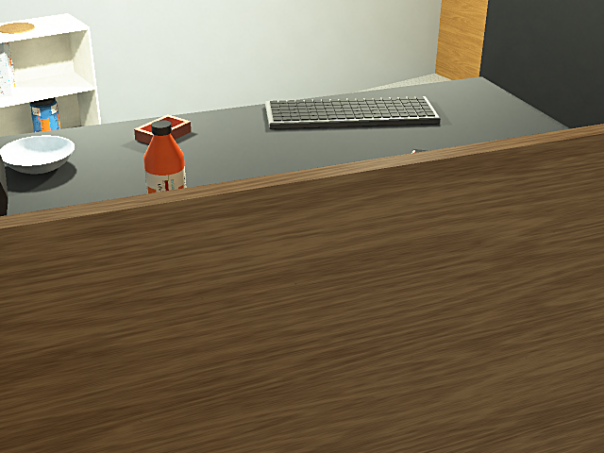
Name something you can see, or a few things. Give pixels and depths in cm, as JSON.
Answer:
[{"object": "bowl", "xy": [37, 154], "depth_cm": 153.5}]

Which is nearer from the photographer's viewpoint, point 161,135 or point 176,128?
point 161,135

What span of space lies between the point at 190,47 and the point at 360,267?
3196mm

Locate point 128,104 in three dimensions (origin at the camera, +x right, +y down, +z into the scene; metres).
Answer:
(-0.790, -0.557, 3.703)

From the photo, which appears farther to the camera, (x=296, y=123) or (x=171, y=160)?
(x=296, y=123)

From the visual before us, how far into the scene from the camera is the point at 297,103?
175.3 centimetres

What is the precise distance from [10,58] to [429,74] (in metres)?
2.89

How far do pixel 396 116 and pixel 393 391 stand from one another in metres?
0.96

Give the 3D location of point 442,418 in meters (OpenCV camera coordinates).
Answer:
(0.151, 0.207, 0.875)

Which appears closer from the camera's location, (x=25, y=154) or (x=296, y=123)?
(x=25, y=154)

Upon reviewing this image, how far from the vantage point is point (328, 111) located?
5.621ft

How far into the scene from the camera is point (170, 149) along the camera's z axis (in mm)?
1230

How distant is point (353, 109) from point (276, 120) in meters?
0.17

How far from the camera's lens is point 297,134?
5.404 ft

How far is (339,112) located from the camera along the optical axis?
1.71m

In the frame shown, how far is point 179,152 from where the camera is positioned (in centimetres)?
124.5

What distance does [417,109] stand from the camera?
1.73 m

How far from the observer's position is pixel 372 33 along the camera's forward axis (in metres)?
4.34
